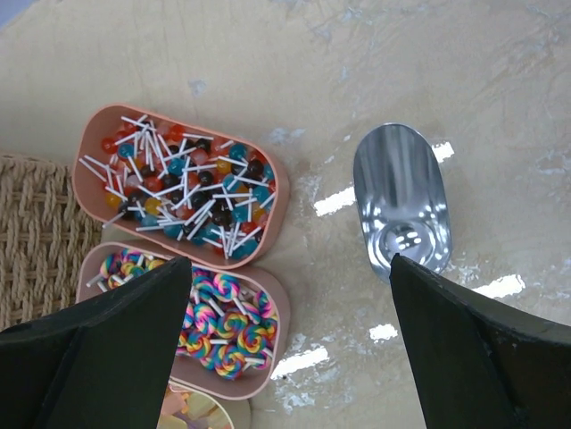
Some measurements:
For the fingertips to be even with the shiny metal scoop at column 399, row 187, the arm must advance 8.2 centimeters.
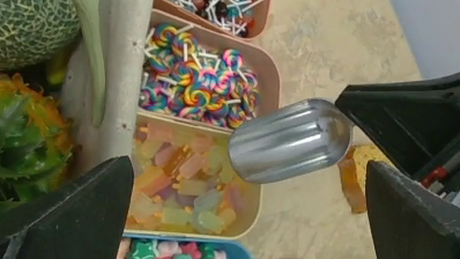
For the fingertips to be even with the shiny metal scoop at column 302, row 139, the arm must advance 10.8 centimeters.
